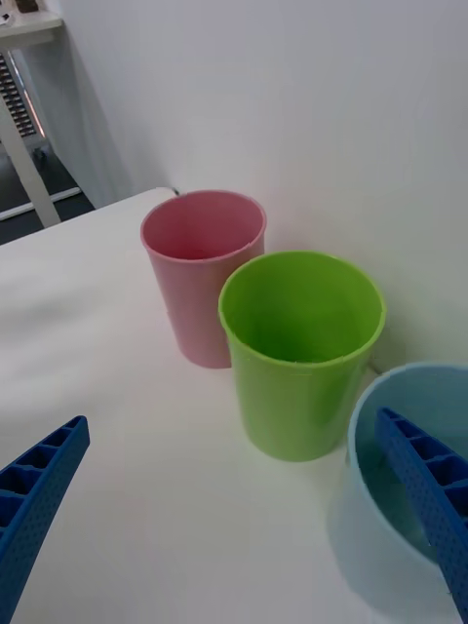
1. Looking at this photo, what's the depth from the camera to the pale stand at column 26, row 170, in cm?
153.2cm, roughly.
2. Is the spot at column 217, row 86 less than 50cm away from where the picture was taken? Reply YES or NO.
NO
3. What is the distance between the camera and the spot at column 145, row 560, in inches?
Its depth is about 17.0in.
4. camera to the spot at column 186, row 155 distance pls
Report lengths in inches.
About 34.6in.
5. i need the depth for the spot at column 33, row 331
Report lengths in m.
I'd estimate 0.695m.
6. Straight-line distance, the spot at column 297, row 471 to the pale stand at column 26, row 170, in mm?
Somewhere around 1591mm.
